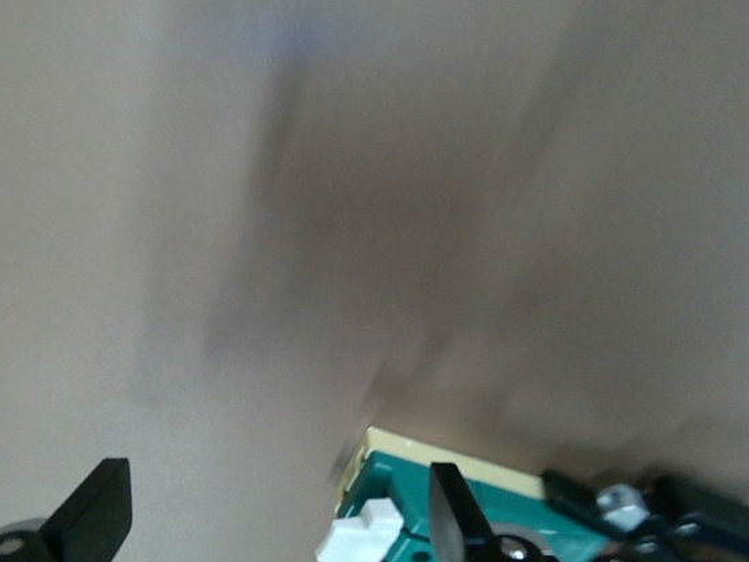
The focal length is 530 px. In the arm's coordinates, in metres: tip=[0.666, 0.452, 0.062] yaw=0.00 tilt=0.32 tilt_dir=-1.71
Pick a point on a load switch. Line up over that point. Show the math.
Load switch: at (398, 489)
Going straight down, the gripper lands at: (299, 361)
Gap right in the picture ≈ 0.042 m
Gap up in the picture ≈ -0.045 m
Picture right, in the arm's axes = (cos(yaw), sin(yaw)) = (cos(0.00), sin(0.00)) = (1.000, 0.000)
Picture up, in the arm's axes = (-sin(yaw), cos(yaw)) = (0.000, 1.000)
Move = gap right * picture right + gap up * picture up = 0.042 * (1.000, 0.000) + (-0.045) * (0.000, 1.000) = (0.042, -0.045) m
New position = tip + move = (0.666, 0.452) + (0.042, -0.045) = (0.708, 0.407) m
Length of the move = sqrt(0.042^2 + (-0.045)^2) = 0.062 m
Lined up to begin with (within 0.02 m)? 0.062 >= 0.02, so no
